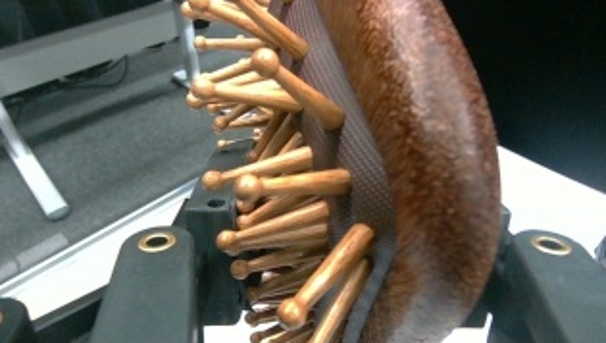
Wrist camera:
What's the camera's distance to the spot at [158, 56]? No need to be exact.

~2.1 m.

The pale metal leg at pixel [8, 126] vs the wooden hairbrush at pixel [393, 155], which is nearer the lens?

The wooden hairbrush.

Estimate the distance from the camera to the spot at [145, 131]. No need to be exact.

~1.7 m.

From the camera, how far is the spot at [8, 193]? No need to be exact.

~1.4 m.

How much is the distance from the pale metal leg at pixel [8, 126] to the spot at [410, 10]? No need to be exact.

~1.7 m.

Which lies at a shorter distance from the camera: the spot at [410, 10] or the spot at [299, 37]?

The spot at [410, 10].

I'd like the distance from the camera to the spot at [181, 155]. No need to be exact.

~1.6 m.

